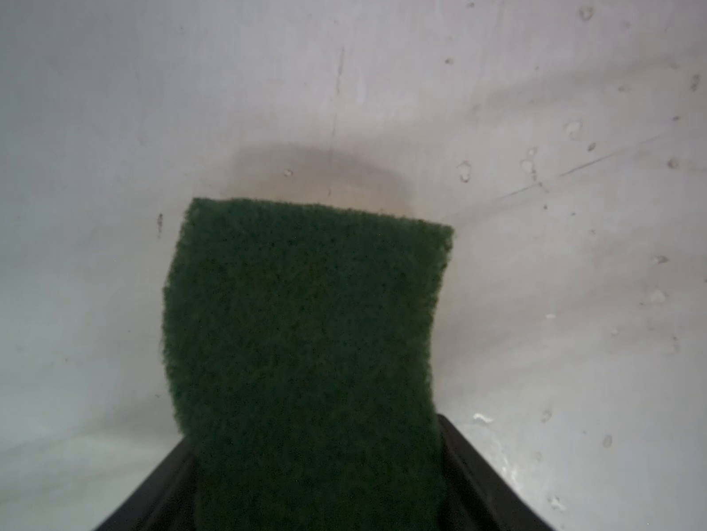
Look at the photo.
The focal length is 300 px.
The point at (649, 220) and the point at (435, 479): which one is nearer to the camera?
The point at (435, 479) is nearer the lens.
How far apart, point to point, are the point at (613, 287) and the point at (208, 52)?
Best guess: 13.9 centimetres.
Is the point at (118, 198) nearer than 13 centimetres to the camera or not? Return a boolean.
True
